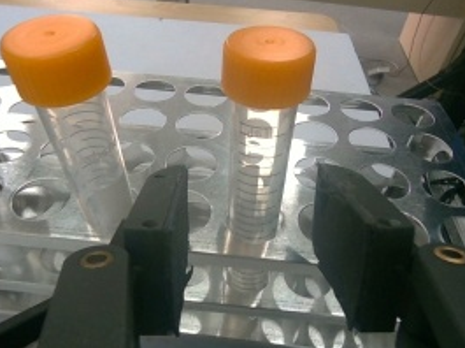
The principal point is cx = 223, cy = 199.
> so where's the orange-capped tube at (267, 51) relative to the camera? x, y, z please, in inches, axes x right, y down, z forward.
[0.4, -1.2, 3.2]
